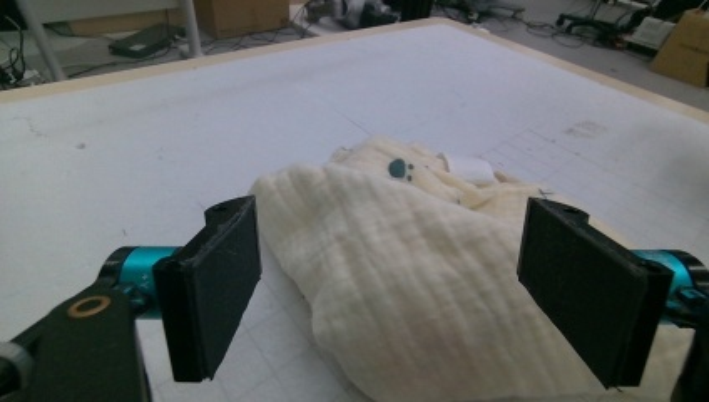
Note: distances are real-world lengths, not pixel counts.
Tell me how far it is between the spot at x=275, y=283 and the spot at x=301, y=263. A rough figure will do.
3 centimetres

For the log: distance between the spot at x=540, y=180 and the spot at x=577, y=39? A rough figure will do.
333 centimetres

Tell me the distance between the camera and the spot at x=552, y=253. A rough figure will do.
9 centimetres

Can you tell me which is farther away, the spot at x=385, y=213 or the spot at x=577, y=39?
The spot at x=577, y=39

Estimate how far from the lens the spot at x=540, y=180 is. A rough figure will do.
28 centimetres

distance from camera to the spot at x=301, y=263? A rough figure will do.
16 centimetres

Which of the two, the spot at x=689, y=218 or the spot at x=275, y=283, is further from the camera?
The spot at x=689, y=218

